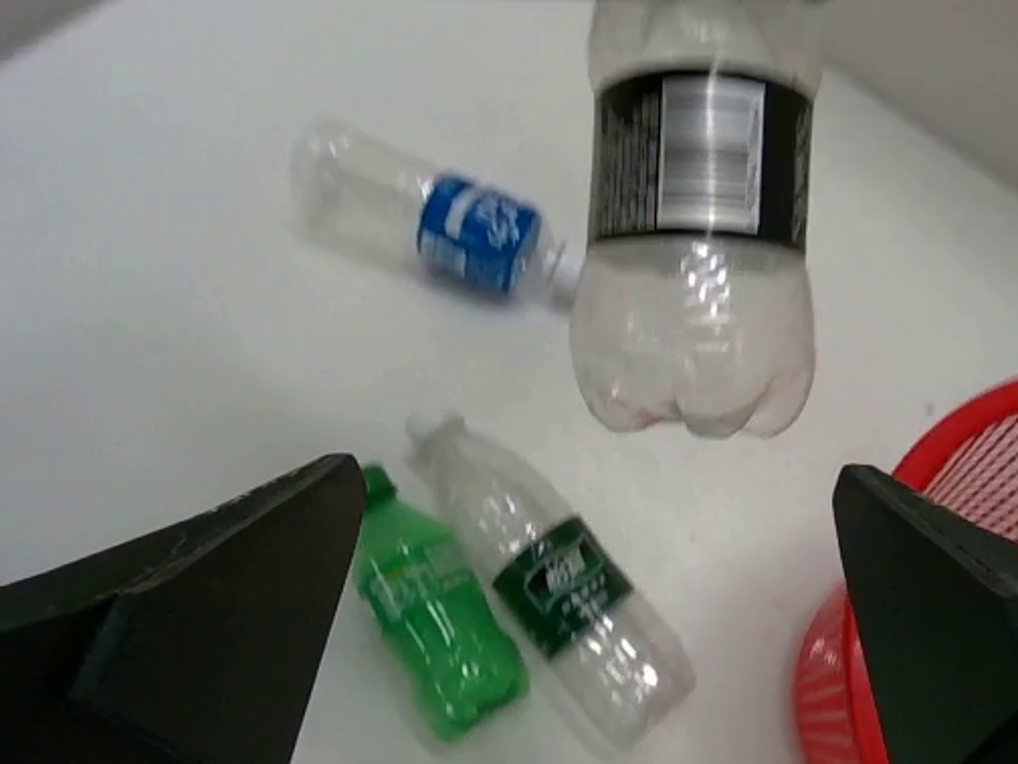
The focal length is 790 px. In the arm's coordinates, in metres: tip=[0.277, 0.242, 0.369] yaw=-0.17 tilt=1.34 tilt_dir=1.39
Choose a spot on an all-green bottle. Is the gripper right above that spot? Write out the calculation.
All-green bottle: pixel (415, 577)
Spot straight below the gripper: (575, 674)
Error right in the picture ≈ -0.089 m
Error up in the picture ≈ 0.048 m
Picture right, in the arm's axes = (cos(yaw), sin(yaw)) = (cos(-0.17), sin(-0.17)) = (0.986, -0.169)
Picture up, in the arm's axes = (-sin(yaw), cos(yaw)) = (0.169, 0.986)
Move = error right × picture right + error up × picture up = -0.089 × (0.986, -0.169) + 0.048 × (0.169, 0.986) = (-0.080, 0.062) m
New position = tip + move = (0.277, 0.242) + (-0.080, 0.062) = (0.197, 0.304) m
Length of the move = √((-0.080)² + 0.062²) = 0.101 m
Lined up (within 0.02 m)? 0.101 ≥ 0.02, so no
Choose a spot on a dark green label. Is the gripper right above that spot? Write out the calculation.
Dark green label: pixel (562, 581)
Spot straight below the gripper: (575, 674)
Error right in the picture ≈ -0.009 m
Error up in the picture ≈ 0.047 m
Picture right, in the arm's axes = (cos(yaw), sin(yaw)) = (cos(-0.17), sin(-0.17)) = (0.986, -0.169)
Picture up, in the arm's axes = (-sin(yaw), cos(yaw)) = (0.169, 0.986)
Move = error right × picture right + error up × picture up = -0.009 × (0.986, -0.169) + 0.047 × (0.169, 0.986) = (-0.001, 0.048) m
New position = tip + move = (0.277, 0.242) + (-0.001, 0.048) = (0.276, 0.290) m
Length of the move = √((-0.001)² + 0.048²) = 0.048 m
Lined up (within 0.02 m)? 0.048 ≥ 0.02, so no
